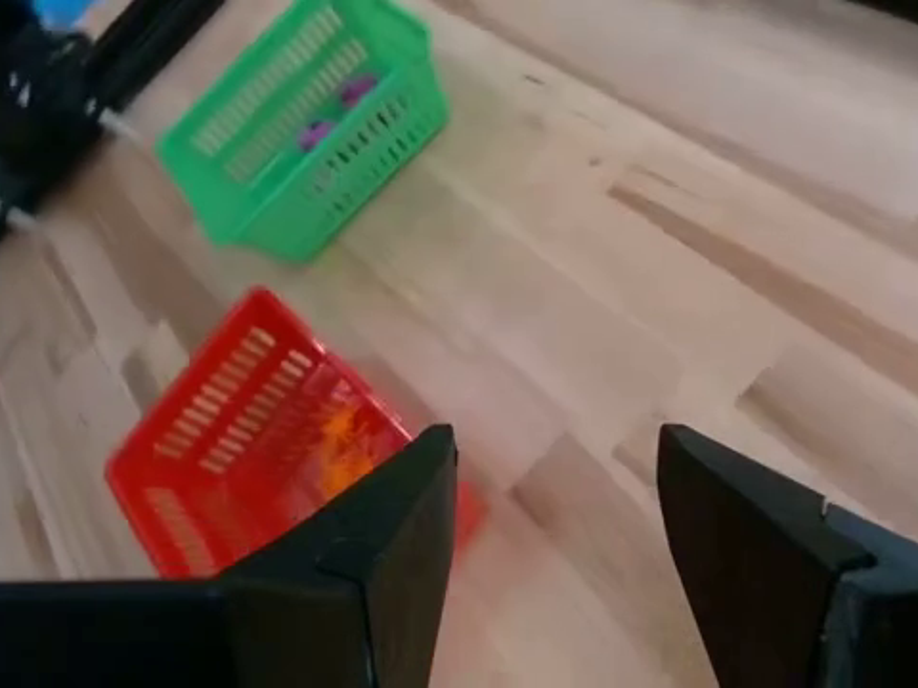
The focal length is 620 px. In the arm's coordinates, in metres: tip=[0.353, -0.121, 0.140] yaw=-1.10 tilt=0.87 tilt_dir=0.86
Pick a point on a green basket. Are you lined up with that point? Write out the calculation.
Green basket: at (276, 197)
Where the gripper would land if lowered straight down: (695, 541)
Offset right in the picture ≈ -0.178 m
Offset up in the picture ≈ 0.169 m
Picture right, in the arm's axes = (cos(yaw), sin(yaw)) = (cos(-1.10), sin(-1.10)) = (0.454, -0.891)
Picture up, in the arm's axes = (-sin(yaw), cos(yaw)) = (0.891, 0.454)
Move = offset right × picture right + offset up × picture up = -0.178 × (0.454, -0.891) + 0.169 × (0.891, 0.454) = (0.070, 0.235) m
Target = tip + move = (0.353, -0.121) + (0.070, 0.235) = (0.423, 0.114) m
Length of the move = √(0.070² + 0.235²) = 0.245 m
Lined up (within 0.02 m)? 0.245 ≥ 0.02, so no
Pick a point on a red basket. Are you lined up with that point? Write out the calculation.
Red basket: at (268, 429)
Where the gripper would land if lowered straight down: (695, 541)
Offset right in the picture ≈ -0.204 m
Offset up in the picture ≈ 0.064 m
Picture right, in the arm's axes = (cos(yaw), sin(yaw)) = (cos(-1.10), sin(-1.10)) = (0.454, -0.891)
Picture up, in the arm's axes = (-sin(yaw), cos(yaw)) = (0.891, 0.454)
Move = offset right × picture right + offset up × picture up = -0.204 × (0.454, -0.891) + 0.064 × (0.891, 0.454) = (-0.036, 0.211) m
Target = tip + move = (0.353, -0.121) + (-0.036, 0.211) = (0.317, 0.090) m
Length of the move = √((-0.036)² + 0.211²) = 0.214 m
Lined up (within 0.02 m)? 0.214 ≥ 0.02, so no
